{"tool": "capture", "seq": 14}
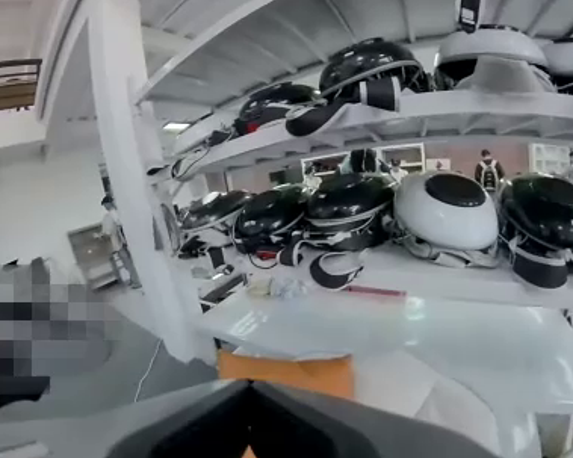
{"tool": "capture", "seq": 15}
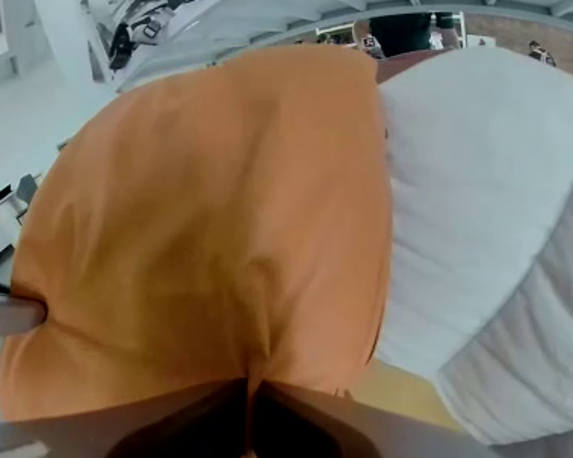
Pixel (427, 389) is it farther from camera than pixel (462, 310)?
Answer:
Yes.
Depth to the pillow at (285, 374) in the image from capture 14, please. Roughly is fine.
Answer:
52 centimetres.
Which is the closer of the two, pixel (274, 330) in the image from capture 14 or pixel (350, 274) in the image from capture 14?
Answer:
Pixel (350, 274) in the image from capture 14.
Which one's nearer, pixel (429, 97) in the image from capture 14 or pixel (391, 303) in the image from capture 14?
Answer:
Pixel (429, 97) in the image from capture 14.
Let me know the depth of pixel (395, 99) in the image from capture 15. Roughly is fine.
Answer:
19 centimetres.
